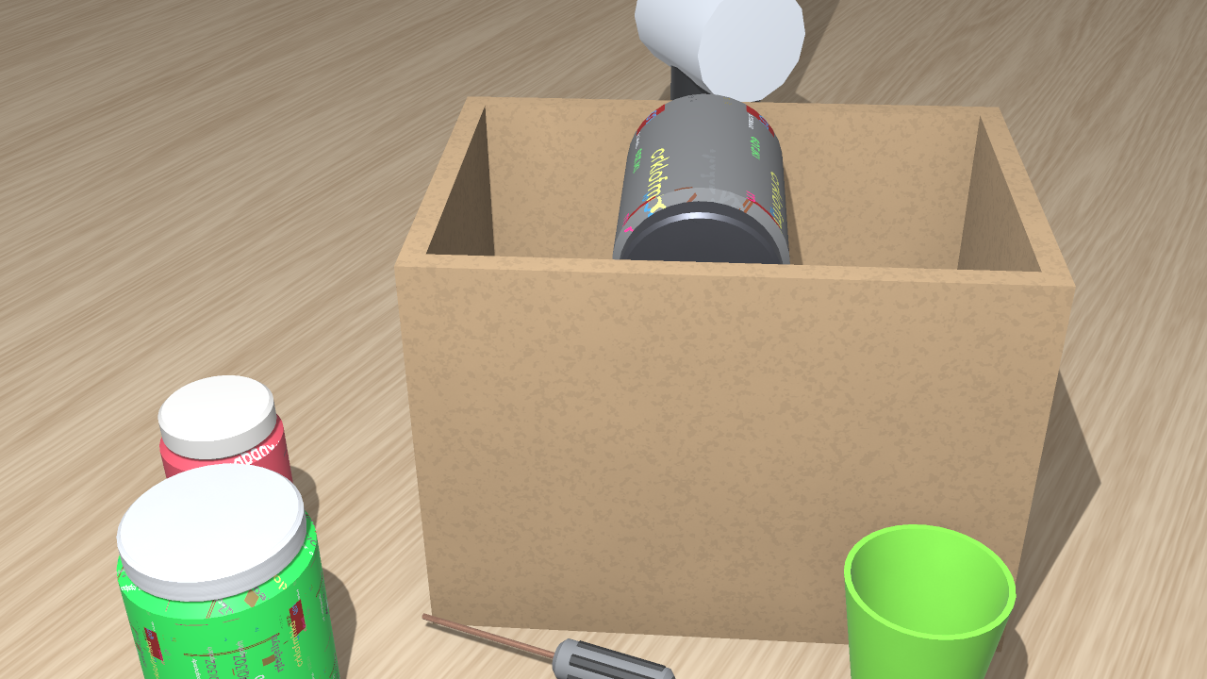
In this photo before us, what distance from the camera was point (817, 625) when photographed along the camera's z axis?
2.301 ft

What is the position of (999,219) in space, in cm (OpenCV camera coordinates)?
(20.1, -6.1, 68.5)

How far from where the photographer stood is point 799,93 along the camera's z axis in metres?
1.346

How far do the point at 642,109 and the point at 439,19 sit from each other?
0.853m

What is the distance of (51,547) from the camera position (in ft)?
2.556

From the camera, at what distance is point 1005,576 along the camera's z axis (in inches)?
24.48

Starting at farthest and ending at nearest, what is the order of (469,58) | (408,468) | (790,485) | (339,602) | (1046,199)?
(469,58) → (1046,199) → (408,468) → (339,602) → (790,485)

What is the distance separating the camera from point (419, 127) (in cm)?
128.5

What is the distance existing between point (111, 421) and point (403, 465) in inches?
8.05

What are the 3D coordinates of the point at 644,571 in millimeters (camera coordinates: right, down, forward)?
(21, 119, 691)

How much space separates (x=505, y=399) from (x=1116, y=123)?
86.2 centimetres

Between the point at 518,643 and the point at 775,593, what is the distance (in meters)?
0.135

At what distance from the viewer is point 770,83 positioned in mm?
1059

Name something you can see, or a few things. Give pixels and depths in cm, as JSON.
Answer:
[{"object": "jar", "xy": [225, 578], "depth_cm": 57.8}]

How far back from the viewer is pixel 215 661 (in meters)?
0.595

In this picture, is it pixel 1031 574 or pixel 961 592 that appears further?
pixel 1031 574

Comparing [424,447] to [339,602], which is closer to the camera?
[424,447]

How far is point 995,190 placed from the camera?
0.696 meters
